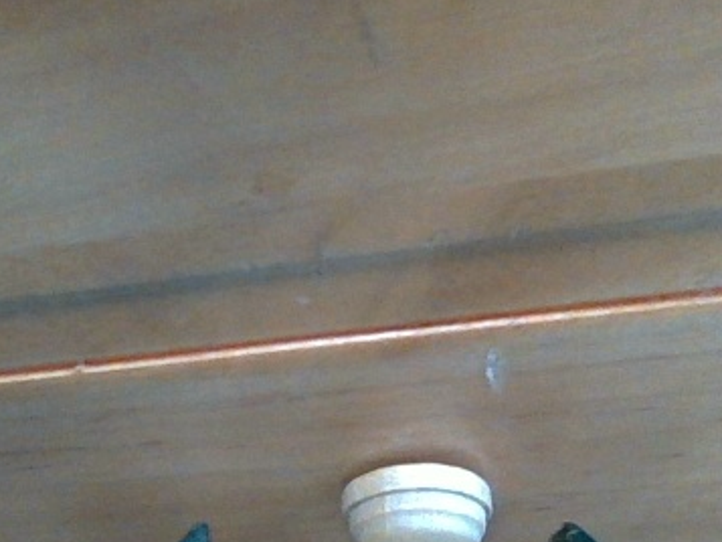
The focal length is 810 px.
What's the camera depth reading for the spot at (520, 338)?
approximately 8.5 cm

Compare the spot at (573, 449) with the spot at (706, 102): which one is closer to the camera?
the spot at (706, 102)

Does the spot at (27, 197) lie beyond 4 cm of the camera? (Y/N)
Y

how far between the spot at (318, 421) and the spot at (520, 338)
approximately 2.6 cm

Let me know the depth of the spot at (528, 445).
approximately 9.8 cm

Find the distance between the spot at (318, 421) and the camera.
approximately 9.4 cm

What's the length of the vector from the spot at (573, 449) to the spot at (27, 197)?
approximately 6.9 cm

In this picture, how far from the camera is the spot at (458, 274)?
approximately 7.8 cm

